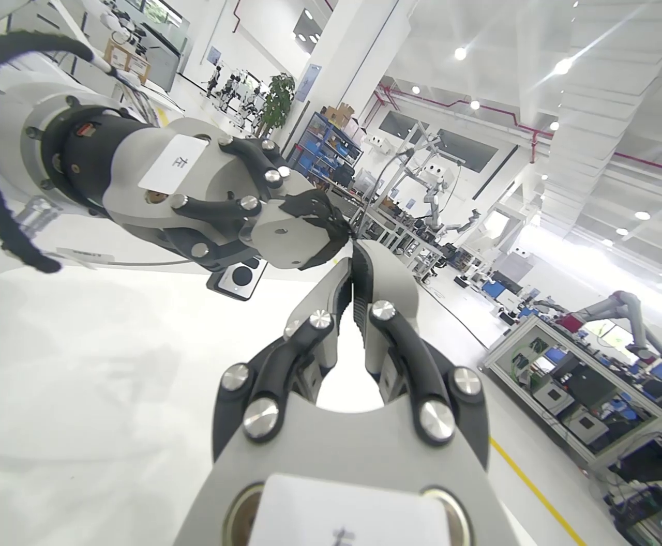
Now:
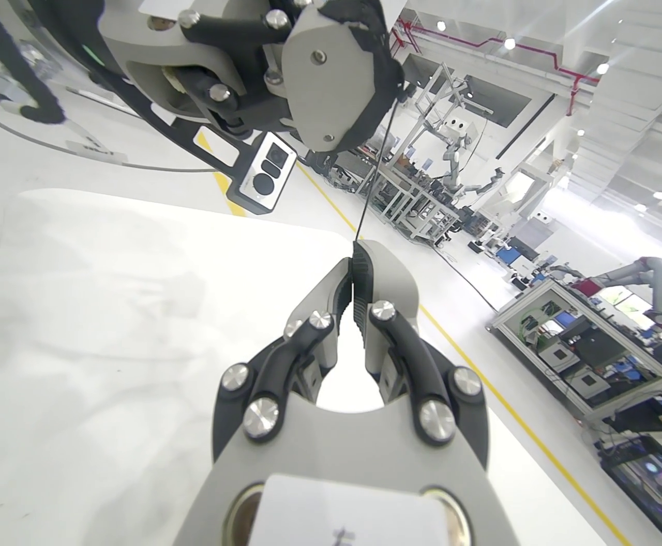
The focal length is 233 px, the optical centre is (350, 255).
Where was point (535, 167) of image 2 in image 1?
[508, 207]
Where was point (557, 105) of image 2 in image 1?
[521, 154]
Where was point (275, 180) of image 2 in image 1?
[253, 270]
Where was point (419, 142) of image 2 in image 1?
[402, 186]
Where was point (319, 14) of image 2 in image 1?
[279, 209]
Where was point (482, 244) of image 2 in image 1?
[467, 278]
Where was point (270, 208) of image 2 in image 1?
[247, 297]
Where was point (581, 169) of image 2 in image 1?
[549, 208]
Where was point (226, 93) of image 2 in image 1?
[206, 251]
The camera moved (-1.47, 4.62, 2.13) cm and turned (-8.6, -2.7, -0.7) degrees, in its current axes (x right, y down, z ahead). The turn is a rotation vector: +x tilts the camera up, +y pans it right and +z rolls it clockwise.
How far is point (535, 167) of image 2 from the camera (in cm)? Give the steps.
Same point in image 1: (508, 207)
Lens distortion: small
Corrected for the turn = (508, 207) rotated by (8.6, 2.7, 0.7) degrees = (533, 169)
Parallax in x = 533 - 535 = -2 px, too small to triangulate
Estimated depth ~ 547.0 cm
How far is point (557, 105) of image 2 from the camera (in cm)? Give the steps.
Same point in image 1: (521, 154)
Lens distortion: small
Corrected for the turn = (521, 154) rotated by (8.6, 2.7, 0.7) degrees = (556, 107)
Parallax in y = 107 - 105 = 2 px, too small to triangulate
Estimated depth ~ 491.2 cm
